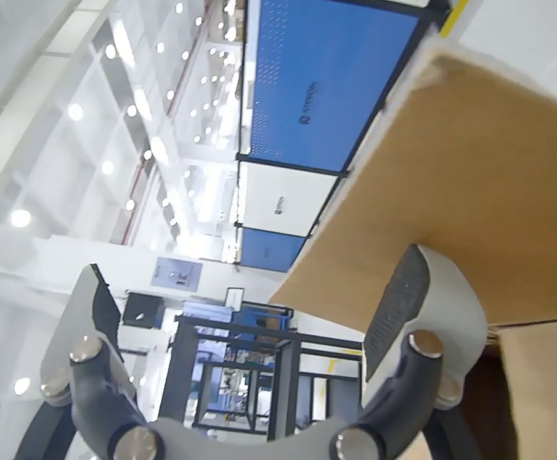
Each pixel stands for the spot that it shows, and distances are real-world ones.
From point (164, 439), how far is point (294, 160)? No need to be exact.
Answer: 282cm.
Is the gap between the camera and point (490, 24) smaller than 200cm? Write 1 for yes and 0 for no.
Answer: 1
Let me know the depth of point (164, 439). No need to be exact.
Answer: 6cm.
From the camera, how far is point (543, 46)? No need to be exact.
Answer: 102cm.
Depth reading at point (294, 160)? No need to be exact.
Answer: 280cm.
